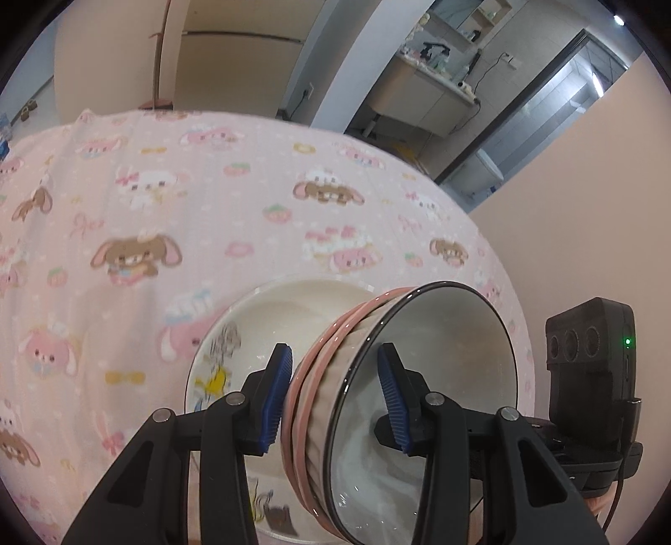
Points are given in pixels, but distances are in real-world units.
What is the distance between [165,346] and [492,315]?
0.229 meters

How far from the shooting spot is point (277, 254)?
246mm

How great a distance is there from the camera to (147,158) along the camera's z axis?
8.79 inches

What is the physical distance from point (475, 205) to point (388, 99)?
156.5 centimetres

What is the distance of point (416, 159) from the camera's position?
208.3 centimetres

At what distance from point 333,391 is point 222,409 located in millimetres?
36

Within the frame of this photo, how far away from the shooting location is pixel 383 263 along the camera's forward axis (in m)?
0.301

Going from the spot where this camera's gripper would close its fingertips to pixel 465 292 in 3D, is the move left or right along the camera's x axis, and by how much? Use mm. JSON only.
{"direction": "right", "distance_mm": 67}

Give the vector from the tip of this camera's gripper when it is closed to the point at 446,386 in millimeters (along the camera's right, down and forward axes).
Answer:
(73, 32, 17)

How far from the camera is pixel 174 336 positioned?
0.567 ft

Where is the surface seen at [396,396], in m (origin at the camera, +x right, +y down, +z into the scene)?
(0.021, 0.040, 0.083)

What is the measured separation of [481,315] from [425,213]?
0.304 metres

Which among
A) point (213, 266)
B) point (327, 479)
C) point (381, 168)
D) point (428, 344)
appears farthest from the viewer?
point (381, 168)

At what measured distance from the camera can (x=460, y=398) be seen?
0.144 m

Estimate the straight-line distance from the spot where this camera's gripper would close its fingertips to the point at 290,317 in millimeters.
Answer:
74

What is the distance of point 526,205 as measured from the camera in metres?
0.467

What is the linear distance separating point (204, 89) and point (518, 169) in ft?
11.450

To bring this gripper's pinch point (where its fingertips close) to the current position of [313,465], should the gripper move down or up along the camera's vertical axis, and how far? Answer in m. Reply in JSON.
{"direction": "down", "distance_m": 0.025}

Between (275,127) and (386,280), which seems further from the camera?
(275,127)

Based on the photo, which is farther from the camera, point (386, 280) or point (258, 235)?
point (386, 280)

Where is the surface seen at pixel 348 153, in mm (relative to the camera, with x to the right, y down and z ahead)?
(21, -210, 380)

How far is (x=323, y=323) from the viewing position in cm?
21.0

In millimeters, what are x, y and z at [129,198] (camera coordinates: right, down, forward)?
(-217, -89, 196)

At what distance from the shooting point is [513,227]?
50.6 centimetres

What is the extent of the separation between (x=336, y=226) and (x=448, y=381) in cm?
20.9

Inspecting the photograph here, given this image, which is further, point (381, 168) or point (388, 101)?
point (388, 101)

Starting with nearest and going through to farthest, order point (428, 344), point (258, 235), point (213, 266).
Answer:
point (428, 344)
point (213, 266)
point (258, 235)
